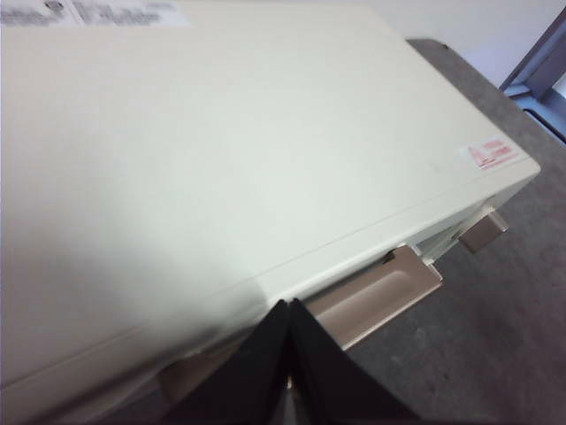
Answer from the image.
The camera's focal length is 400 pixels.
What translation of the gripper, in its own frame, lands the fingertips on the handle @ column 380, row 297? Right: 1.6 in, down: 1.2 in and forward: 2.2 in
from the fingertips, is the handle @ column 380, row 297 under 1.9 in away No
